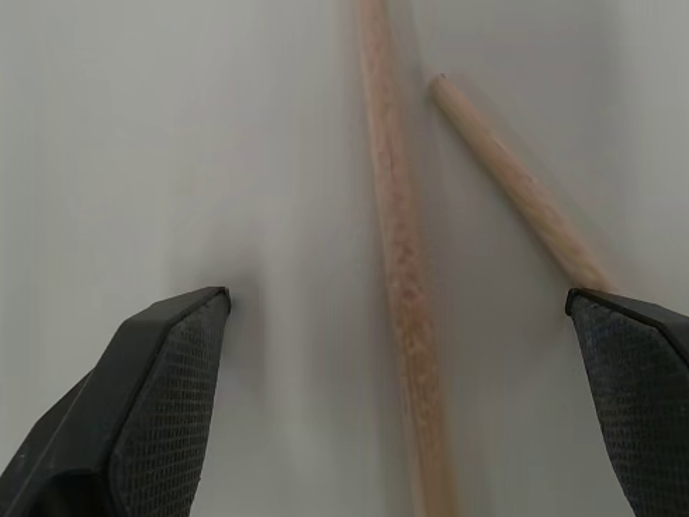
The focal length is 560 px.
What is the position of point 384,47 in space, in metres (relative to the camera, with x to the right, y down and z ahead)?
(0.008, -0.042, 0.112)

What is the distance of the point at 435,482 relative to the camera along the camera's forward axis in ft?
0.32

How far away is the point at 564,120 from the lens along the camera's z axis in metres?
0.11

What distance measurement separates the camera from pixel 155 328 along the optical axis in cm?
7.4

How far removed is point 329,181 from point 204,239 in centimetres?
2.7

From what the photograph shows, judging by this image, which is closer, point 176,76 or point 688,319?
point 688,319

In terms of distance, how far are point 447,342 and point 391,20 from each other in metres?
0.07

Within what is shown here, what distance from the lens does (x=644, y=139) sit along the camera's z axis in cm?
11.0

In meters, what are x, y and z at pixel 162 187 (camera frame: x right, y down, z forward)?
(-0.036, -0.014, 0.109)

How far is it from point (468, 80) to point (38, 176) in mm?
88

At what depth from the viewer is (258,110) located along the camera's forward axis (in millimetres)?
111

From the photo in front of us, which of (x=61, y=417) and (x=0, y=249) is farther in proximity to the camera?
(x=0, y=249)

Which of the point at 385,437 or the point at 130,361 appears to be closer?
the point at 130,361

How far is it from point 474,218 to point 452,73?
3.0cm

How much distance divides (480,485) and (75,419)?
6.9 cm

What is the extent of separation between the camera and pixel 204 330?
3.48 inches

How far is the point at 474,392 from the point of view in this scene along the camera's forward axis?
100 mm

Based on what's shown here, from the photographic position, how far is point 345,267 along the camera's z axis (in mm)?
105

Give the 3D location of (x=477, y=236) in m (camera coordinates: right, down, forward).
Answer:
(0.025, -0.004, 0.106)

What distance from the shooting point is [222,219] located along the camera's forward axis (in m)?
0.11

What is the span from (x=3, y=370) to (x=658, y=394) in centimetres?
11.0
